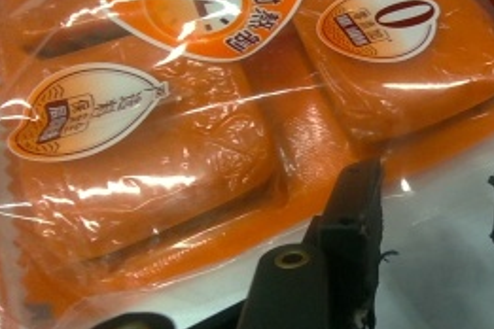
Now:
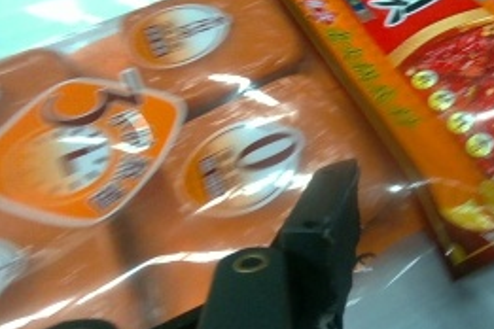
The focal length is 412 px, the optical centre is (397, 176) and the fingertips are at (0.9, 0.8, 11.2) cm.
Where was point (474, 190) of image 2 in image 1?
out of view
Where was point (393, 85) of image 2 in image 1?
out of view
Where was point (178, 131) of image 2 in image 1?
out of view
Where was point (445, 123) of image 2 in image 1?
out of view
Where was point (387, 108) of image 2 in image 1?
out of view
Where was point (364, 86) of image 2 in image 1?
out of view
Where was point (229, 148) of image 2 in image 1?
[366, 8]
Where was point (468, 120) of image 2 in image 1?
out of view
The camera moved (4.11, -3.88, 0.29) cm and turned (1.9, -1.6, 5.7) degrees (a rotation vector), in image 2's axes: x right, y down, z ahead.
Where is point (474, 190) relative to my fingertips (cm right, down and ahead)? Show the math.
Same point in image 1: out of view, so can't triangulate
Estimated depth ≈ 13.0 cm
Right of the camera = (x - centre x) × depth / focal length = (474 - 397) × 13.0 / 412 = 2.4 cm
Down from the camera = (y - centre y) × depth / focal length = (190 - 176) × 13.0 / 412 = 0.4 cm
From the fingertips = (right, down, depth) - fingertips = (2.4, 0.4, 13.0) - (0.9, 0.8, 11.2) = (1.5, -0.4, 1.8) cm
Between the fingers? no
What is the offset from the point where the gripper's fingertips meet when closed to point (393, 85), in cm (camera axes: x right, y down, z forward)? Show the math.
Same point in image 1: out of view, so can't triangulate
Estimated depth ≈ 15.1 cm
Right of the camera = (x - centre x) × depth / focal length = (393 - 397) × 15.1 / 412 = -0.1 cm
Down from the camera = (y - centre y) × depth / focal length = (85 - 176) × 15.1 / 412 = -3.3 cm
From the fingertips = (right, down, depth) - fingertips = (-0.1, -3.3, 15.1) - (0.9, 0.8, 11.2) = (-1.0, -4.1, 3.9) cm
Between the fingers? no
